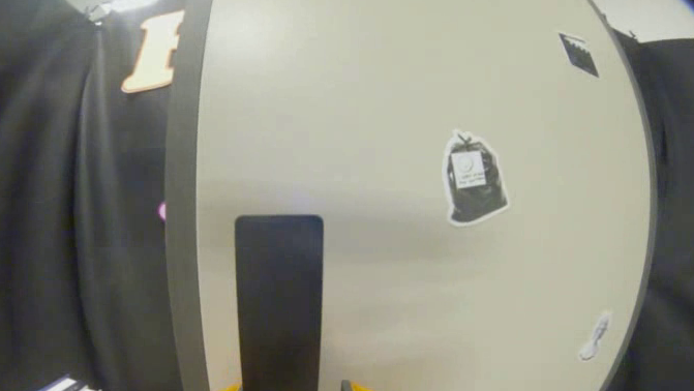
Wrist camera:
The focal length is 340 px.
At what distance from the camera does pixel (177,388) appear?
~57.2 centimeters.
Say how far pixel (122,188) is from pixel (146,221).
~10.9 centimeters.
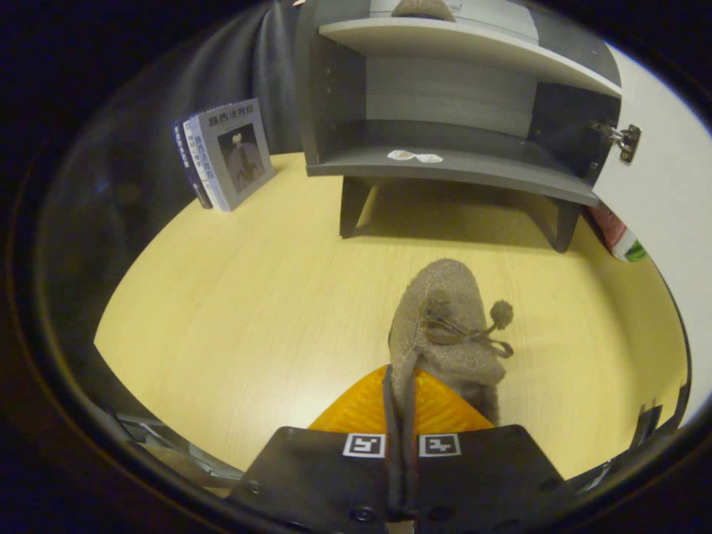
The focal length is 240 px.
At what distance from the camera does pixel (400,162) appear?
~23.4 centimeters.
Say how far pixel (400,162) is from the shoe cabinet seen at (457,110).
~31.0 centimeters.
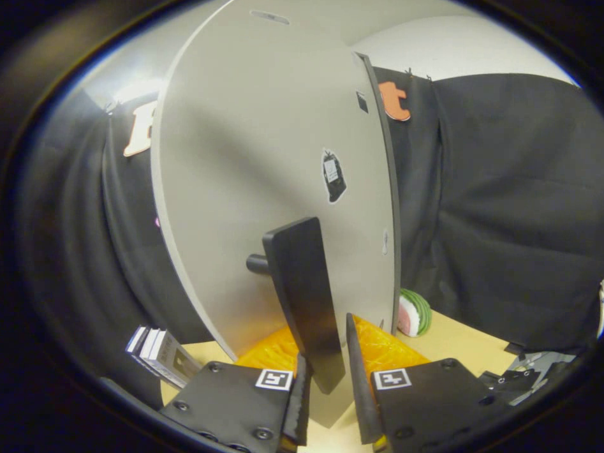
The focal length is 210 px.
At what distance from the camera does pixel (487,342) appear?
~36.8 centimeters.
Say how far pixel (412,268) is from the watermelon-slice toy seen at (415,313).
~49.7 centimeters.
